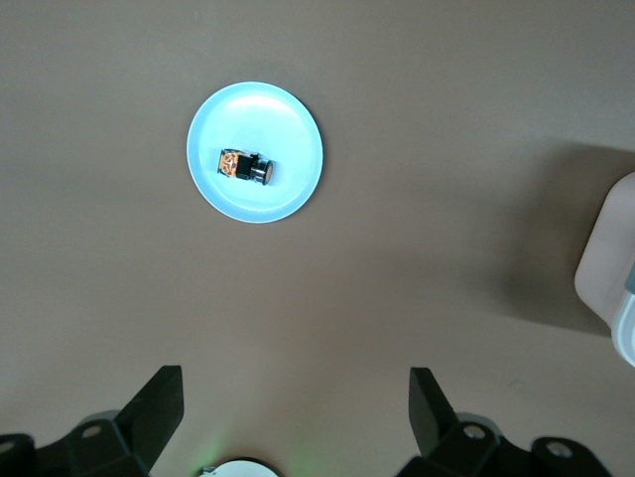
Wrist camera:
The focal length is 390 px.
<question>Next: the surface at (213, 251) or the surface at (537, 447), which is closer to the camera?</question>
<answer>The surface at (537, 447) is nearer the lens.</answer>
<question>The surface at (123, 34) — depth, in cm?</question>
<answer>Somewhere near 50.2 centimetres.</answer>
<question>depth of the surface at (552, 446)
Use cm.</question>
<answer>9.7 centimetres, roughly.</answer>
<question>If you stretched a string from the surface at (537, 447) straight to the surface at (503, 329), how long would it be, in cm?</question>
<answer>It's about 53.3 centimetres.</answer>
<question>Quick one: depth of the surface at (98, 112), in cm?</question>
<answer>The camera is 53.4 centimetres from the surface at (98, 112).</answer>
<question>Would you say the surface at (503, 329) sits under 100 centimetres away from the camera? (Y/N)</question>
<answer>Y</answer>
<question>From this vantage point, how far off is the surface at (349, 176), in cm?</question>
<answer>About 53.1 centimetres from the camera.</answer>
